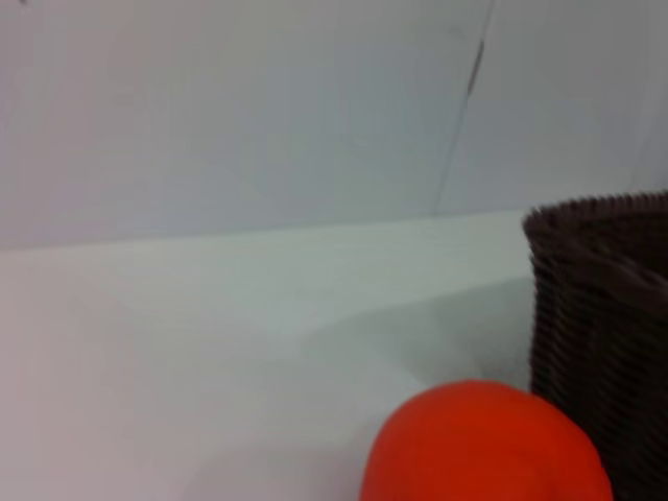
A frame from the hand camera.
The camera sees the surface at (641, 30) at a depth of 646 millimetres.
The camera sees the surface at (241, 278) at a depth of 453 millimetres.
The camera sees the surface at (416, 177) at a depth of 578 millimetres.
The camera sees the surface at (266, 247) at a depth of 502 millimetres.
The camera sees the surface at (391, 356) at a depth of 401 millimetres.
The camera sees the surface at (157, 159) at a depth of 444 millimetres.
